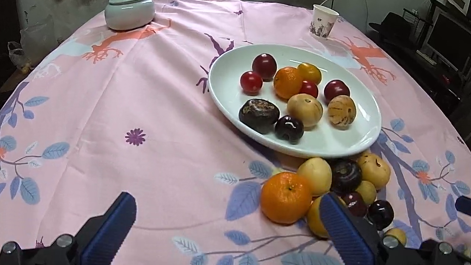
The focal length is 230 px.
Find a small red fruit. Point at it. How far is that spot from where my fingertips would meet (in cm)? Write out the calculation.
Where the fingertips would meet: pixel (226, 188), depth ≈ 13.1 cm
Small red fruit: pixel (250, 81), depth ≈ 30.6 cm
Ahead = object depth - fingertip depth = 30.6 - 13.1 = 17.5 cm
Right of the fingertips ≈ 3.3 cm
Down from the fingertips ≈ -10.0 cm
Straight-line distance = √(ahead² + right² + down²) = √(17.5² + 3.3² + (-10.0)²) = 20.4 cm
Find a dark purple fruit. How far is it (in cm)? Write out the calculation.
Pixel: (289, 128)
Edges: (276, 124), (303, 133)
Size in pixels = √((303 - 276)² + (133 - 124)²) = 28 px
True size ≈ 3.3 cm
Depth = focal length · true size / size in pixels = 230 · 3.3 / 28 = 27.1 cm
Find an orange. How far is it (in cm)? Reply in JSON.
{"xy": [285, 197], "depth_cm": 17.6}
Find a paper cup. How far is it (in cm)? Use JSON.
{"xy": [324, 18], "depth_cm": 49.0}
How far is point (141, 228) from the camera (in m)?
0.179
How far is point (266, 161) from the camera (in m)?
0.235
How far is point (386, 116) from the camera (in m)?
0.325
